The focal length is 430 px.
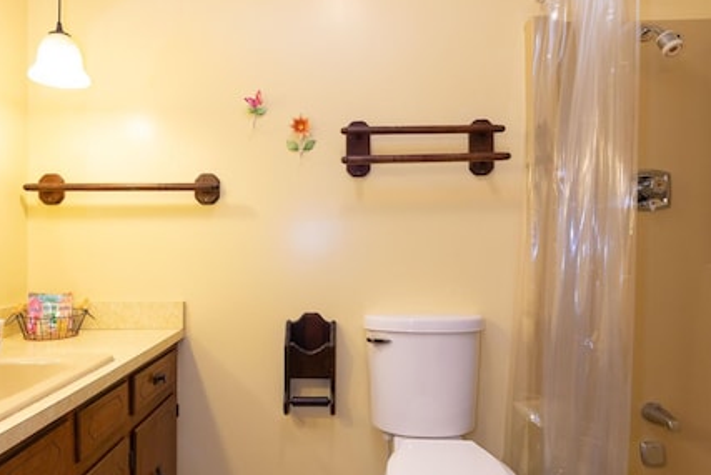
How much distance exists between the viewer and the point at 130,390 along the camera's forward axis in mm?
1174

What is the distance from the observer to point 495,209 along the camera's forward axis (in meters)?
1.70

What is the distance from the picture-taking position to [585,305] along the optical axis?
1304mm

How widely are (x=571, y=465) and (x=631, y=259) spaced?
2.07 ft

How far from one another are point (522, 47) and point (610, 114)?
599mm

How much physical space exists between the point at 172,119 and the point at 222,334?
0.85 metres

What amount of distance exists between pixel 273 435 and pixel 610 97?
158cm

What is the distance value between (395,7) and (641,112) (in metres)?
0.98

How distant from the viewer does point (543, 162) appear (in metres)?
1.57

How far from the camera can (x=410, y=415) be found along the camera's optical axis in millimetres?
1490

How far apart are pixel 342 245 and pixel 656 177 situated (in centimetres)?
114

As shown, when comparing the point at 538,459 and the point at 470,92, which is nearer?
the point at 538,459

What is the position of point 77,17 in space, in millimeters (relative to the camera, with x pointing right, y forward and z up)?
(-1079, 1658, 840)

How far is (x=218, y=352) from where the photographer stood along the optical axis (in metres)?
1.61

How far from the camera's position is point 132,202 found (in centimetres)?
162

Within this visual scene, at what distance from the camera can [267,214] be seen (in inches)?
64.8

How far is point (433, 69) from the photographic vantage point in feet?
5.68

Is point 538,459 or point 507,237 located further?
point 507,237

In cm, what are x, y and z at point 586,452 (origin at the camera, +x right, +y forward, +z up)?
(67, 126, -63)

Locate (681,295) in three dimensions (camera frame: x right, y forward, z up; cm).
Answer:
(115, 161, -22)
